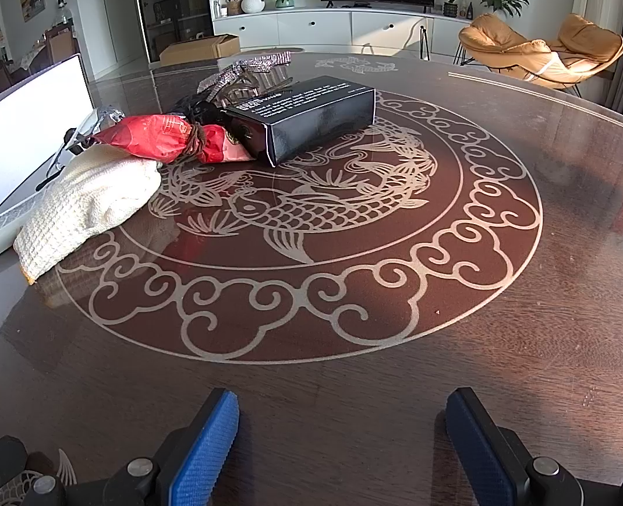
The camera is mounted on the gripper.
The z-distance from the camera to the surface at (548, 335) is 128 millimetres.
Between the surface at (597, 94) and the surface at (391, 237), the greater distance from the camera belongs to the surface at (597, 94).
The camera sees the surface at (56, 183) at a depth of 184 millimetres.
In camera coordinates, the surface at (427, 254) has a depth of 168 millimetres.
The surface at (123, 336) lies at roughly 144 millimetres from the camera.
The range from the camera to the surface at (463, 81) is 388 millimetres.
